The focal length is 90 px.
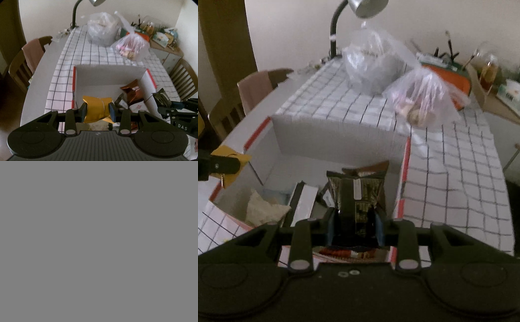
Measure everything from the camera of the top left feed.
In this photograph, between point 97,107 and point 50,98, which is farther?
point 50,98

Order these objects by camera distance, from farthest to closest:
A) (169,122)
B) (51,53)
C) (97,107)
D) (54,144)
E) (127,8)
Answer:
(127,8)
(51,53)
(169,122)
(97,107)
(54,144)

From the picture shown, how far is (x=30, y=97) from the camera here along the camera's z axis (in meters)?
0.31

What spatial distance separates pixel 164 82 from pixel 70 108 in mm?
520

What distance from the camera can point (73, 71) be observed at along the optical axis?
0.911ft

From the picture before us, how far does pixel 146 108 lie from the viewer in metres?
0.28

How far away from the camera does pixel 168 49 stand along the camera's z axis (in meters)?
0.73

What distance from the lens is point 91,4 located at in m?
0.62

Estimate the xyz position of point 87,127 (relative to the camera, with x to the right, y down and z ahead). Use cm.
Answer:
(-2.7, 12.0, 22.8)

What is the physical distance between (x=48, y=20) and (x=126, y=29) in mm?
776

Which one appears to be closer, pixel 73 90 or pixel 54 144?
pixel 54 144

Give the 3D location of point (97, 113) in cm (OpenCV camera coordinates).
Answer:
(-0.1, 4.5, 13.1)

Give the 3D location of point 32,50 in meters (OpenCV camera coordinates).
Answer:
(-0.477, -0.232, 0.526)

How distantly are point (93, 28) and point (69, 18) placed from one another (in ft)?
1.42

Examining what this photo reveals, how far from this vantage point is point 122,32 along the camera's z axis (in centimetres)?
55.0

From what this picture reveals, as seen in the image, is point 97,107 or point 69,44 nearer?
point 97,107

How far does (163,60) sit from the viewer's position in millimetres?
786

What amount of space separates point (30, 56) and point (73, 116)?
0.69 metres

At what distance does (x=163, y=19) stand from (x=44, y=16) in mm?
1323

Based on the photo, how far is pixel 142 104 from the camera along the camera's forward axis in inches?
11.60

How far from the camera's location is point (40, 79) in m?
0.37

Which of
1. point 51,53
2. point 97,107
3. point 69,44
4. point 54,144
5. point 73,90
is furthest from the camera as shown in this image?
point 69,44

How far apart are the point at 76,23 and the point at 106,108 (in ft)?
2.96
